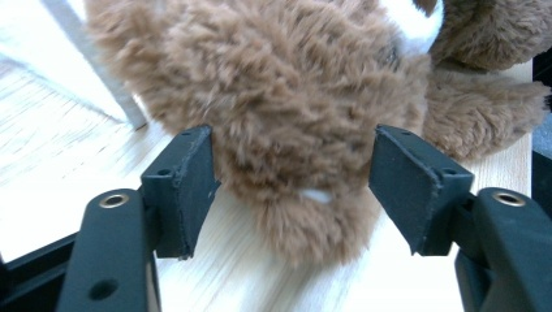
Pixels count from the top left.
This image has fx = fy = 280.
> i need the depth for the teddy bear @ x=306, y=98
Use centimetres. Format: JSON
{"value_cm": 10}
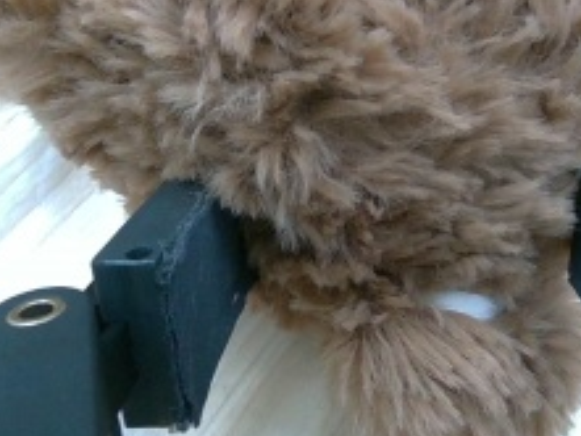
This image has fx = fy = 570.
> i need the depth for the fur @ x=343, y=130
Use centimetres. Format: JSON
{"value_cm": 9}
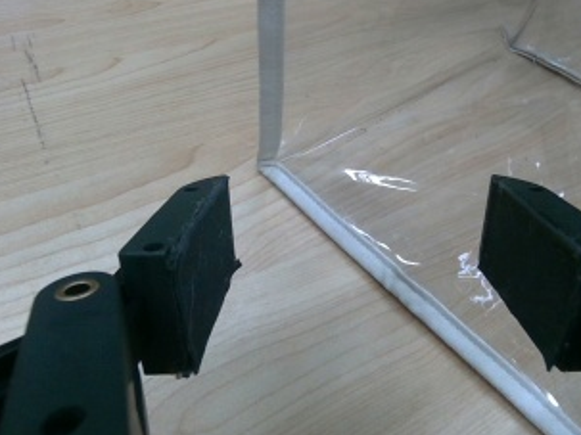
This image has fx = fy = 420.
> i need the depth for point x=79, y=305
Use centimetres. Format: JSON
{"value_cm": 7}
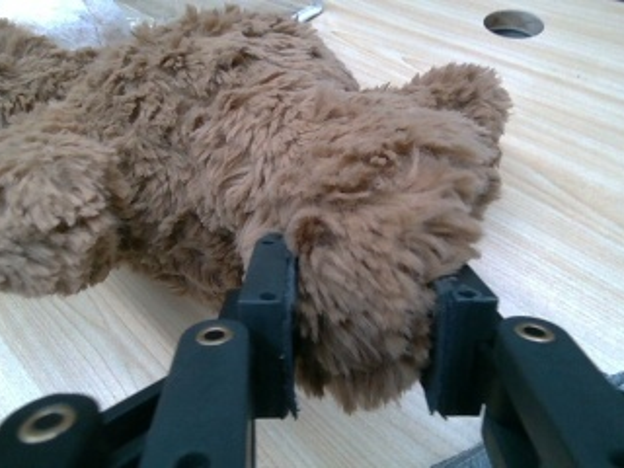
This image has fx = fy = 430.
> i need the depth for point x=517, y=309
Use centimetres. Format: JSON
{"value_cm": 21}
